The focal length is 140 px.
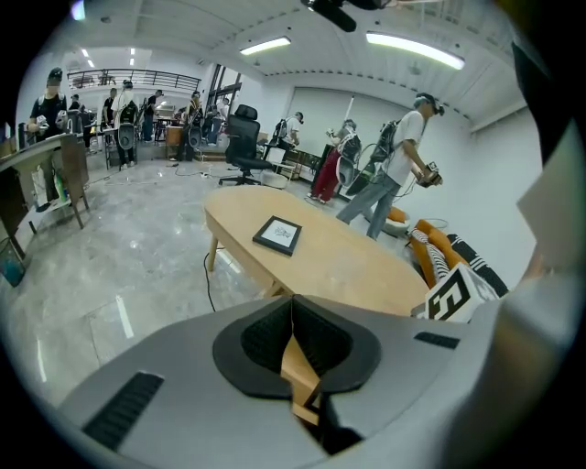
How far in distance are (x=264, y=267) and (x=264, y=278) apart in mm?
64

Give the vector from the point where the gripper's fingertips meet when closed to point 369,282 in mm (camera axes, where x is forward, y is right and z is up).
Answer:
(236, 219, -101)

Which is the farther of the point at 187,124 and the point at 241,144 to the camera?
the point at 187,124

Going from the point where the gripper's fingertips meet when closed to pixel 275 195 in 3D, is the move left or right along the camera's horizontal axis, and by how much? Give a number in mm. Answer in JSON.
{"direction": "left", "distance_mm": 82}

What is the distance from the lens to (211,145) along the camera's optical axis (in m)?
3.54

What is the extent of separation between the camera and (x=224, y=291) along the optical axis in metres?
0.64

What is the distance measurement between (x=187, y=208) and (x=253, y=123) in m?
1.48

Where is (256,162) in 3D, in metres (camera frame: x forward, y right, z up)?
(1.547, -0.392, 0.790)

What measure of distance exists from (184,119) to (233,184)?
204.8 cm

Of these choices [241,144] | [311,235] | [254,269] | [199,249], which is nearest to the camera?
[254,269]

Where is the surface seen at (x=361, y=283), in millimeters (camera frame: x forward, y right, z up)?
(335, 194, -150)

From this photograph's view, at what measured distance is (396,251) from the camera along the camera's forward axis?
1.67 m

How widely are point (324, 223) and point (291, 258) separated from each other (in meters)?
0.28

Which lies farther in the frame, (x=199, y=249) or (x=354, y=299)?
(x=199, y=249)

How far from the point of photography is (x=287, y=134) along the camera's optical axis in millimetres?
2380

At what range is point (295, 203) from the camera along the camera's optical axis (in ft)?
2.22

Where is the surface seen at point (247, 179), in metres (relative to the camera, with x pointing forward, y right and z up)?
(1.819, -0.581, 0.671)

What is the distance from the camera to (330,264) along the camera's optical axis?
369mm

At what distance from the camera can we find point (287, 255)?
13.91 inches

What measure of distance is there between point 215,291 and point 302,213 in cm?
58.4

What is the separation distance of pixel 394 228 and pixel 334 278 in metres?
2.39

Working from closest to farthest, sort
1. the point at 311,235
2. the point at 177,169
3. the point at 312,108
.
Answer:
1. the point at 311,235
2. the point at 177,169
3. the point at 312,108

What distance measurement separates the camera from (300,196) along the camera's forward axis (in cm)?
233.8

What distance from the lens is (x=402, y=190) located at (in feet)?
7.83

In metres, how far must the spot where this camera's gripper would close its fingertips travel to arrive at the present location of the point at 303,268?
0.23

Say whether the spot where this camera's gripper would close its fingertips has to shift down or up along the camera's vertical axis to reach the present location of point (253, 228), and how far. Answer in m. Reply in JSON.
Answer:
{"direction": "up", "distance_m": 0.052}

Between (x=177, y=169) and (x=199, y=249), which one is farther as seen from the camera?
(x=177, y=169)
